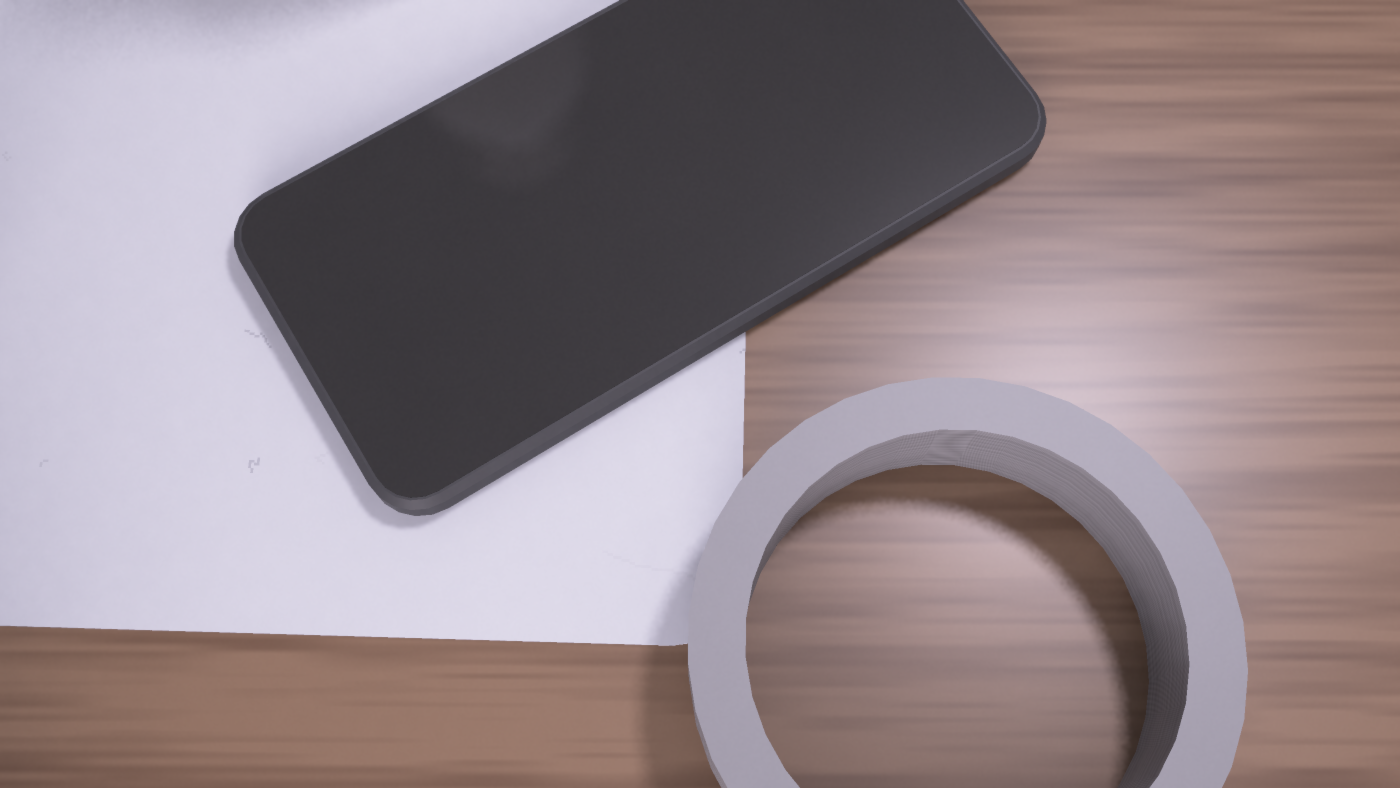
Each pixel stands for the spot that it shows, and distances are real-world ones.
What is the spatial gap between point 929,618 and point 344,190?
14.3 cm

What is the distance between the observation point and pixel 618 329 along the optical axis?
0.945 feet

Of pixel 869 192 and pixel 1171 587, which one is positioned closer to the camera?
pixel 1171 587

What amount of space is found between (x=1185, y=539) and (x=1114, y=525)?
0.015 m

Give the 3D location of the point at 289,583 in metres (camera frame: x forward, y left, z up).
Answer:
(0.281, 0.078, -0.036)

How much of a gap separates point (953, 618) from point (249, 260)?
15.4 cm

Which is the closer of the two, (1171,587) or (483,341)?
(1171,587)

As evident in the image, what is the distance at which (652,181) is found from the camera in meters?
0.298

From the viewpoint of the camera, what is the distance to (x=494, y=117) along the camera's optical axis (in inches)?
11.90

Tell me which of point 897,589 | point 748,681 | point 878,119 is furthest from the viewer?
point 878,119

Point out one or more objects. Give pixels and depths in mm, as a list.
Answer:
- phone [616,216]: 295 mm

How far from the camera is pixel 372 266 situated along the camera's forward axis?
0.959ft

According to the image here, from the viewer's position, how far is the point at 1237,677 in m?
0.252

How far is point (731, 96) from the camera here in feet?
0.996

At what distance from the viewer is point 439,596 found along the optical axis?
11.03 inches

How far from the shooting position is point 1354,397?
293mm

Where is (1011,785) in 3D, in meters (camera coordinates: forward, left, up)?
(0.270, -0.057, -0.071)

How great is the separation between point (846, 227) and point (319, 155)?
11.1 cm
